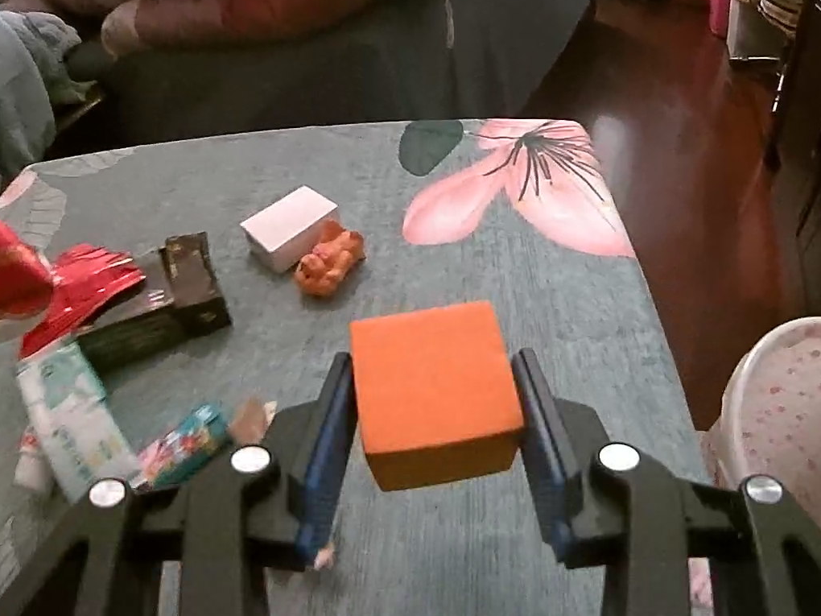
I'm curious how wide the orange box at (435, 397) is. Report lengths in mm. approximately 33 mm
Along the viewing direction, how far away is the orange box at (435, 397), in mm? approximately 98 mm
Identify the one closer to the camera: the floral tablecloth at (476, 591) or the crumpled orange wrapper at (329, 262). the floral tablecloth
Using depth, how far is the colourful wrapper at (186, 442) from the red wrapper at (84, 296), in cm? approximately 10.2 cm
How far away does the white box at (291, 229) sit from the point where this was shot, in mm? approximately 266 mm
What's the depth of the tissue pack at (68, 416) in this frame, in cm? approximately 16.8 cm
